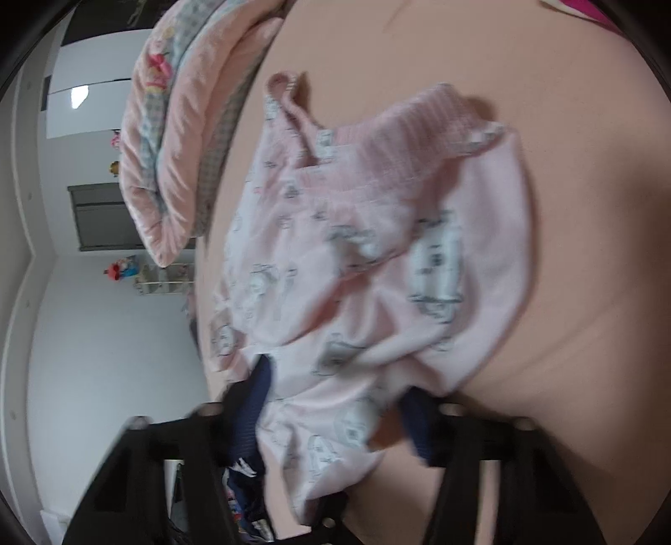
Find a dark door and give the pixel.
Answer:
[100,218]

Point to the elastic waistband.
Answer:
(402, 138)

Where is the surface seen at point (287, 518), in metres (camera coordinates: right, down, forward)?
(-0.067, 0.316, 0.265)

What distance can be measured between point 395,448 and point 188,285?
216.8 cm

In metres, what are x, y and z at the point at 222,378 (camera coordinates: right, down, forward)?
(-0.285, 0.209, 0.598)

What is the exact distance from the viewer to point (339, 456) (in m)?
0.125

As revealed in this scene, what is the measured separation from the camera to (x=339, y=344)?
0.378 ft

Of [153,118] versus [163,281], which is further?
[163,281]

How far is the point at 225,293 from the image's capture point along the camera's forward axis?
0.329 metres

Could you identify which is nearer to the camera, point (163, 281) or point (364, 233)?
point (364, 233)

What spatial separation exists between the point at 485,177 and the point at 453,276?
1.36 inches

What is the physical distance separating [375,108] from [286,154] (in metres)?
0.094

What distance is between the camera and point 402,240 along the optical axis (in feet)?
0.275

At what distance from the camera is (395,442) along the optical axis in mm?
101

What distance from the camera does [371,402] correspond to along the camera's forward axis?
0.099 metres

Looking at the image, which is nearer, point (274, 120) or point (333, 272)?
point (333, 272)

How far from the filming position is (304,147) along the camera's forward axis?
0.511 ft

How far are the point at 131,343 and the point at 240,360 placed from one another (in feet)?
6.502

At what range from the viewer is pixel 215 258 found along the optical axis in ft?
1.965
